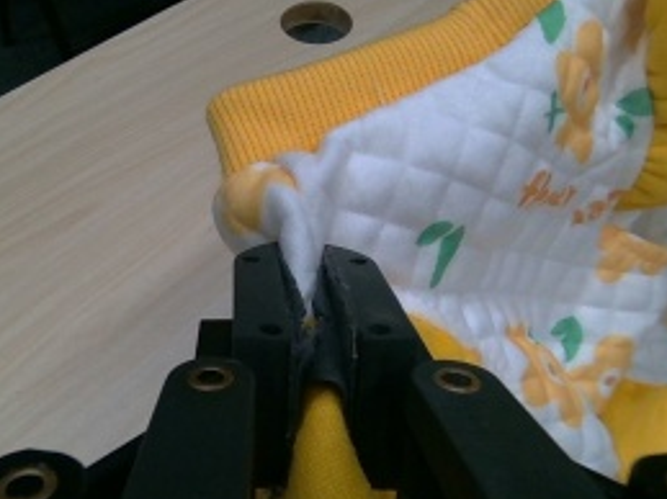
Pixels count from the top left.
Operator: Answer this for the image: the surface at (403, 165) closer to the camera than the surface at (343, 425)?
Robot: no
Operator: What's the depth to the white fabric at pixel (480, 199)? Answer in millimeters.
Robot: 118 mm
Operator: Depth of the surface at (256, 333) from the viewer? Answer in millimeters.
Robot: 77 mm
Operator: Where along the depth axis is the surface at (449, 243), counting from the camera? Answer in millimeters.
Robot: 119 mm
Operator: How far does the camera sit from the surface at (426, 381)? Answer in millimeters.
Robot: 70 mm
